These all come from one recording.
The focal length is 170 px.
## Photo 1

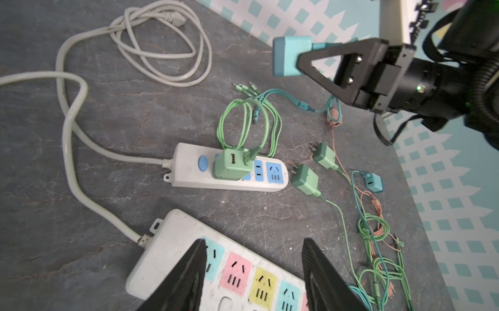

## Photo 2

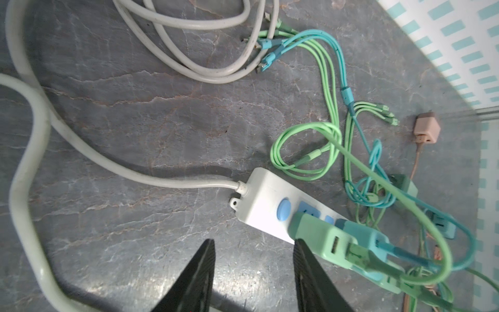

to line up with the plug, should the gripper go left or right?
right
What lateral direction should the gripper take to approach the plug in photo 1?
right
